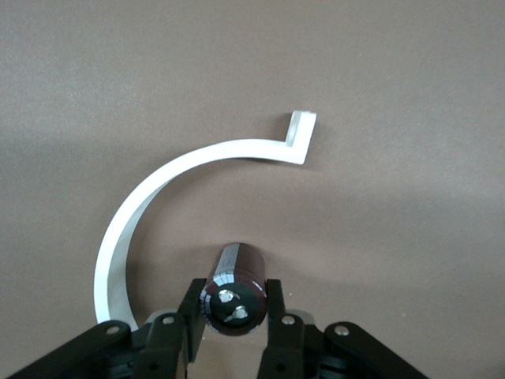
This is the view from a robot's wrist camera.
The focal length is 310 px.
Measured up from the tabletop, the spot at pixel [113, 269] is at 0.021 metres.
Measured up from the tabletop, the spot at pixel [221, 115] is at 0.000 metres.
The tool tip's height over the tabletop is 0.016 metres.
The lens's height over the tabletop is 0.172 metres.
